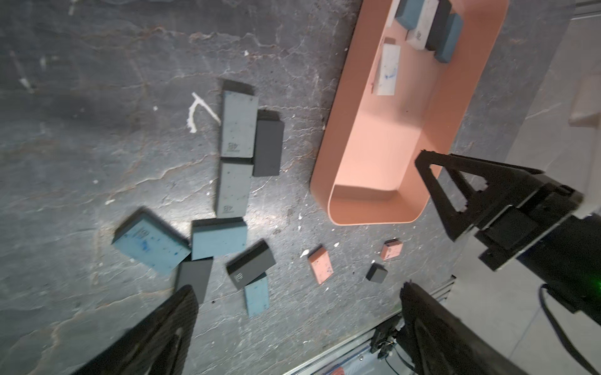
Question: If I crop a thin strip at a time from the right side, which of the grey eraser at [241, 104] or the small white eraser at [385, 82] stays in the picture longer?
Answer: the grey eraser

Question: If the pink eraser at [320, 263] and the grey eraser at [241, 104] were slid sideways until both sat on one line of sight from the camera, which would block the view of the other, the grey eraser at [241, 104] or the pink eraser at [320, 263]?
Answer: the grey eraser

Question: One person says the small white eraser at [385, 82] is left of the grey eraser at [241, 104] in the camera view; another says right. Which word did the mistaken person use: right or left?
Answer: left

